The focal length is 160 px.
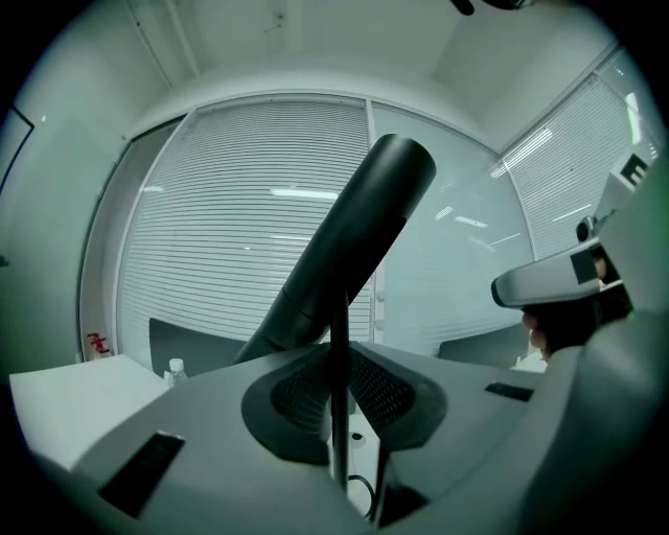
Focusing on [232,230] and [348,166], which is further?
[348,166]

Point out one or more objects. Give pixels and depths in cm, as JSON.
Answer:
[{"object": "thin black stem", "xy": [340, 346], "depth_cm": 9.8}]

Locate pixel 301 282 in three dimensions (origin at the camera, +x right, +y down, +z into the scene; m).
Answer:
(-0.023, 0.011, 0.105)

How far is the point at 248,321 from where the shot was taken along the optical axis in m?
0.467

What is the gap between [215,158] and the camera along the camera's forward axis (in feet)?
1.819

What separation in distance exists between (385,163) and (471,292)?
77.0 centimetres

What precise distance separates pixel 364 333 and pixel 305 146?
81.1cm

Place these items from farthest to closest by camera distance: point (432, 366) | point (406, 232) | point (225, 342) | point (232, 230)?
point (406, 232) > point (232, 230) > point (225, 342) > point (432, 366)

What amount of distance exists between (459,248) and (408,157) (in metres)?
0.722

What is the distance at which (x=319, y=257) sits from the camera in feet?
0.336

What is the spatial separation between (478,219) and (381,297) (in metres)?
0.706

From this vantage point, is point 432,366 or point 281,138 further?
point 281,138

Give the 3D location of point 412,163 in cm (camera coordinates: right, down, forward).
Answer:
(4.9, -6.6, 8.5)

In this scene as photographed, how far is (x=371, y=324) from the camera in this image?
19.61 inches

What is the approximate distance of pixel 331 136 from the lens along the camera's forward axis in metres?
0.636

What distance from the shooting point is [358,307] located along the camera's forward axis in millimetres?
510

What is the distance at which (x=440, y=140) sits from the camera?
2.398 ft

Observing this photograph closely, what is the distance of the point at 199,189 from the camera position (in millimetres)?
520
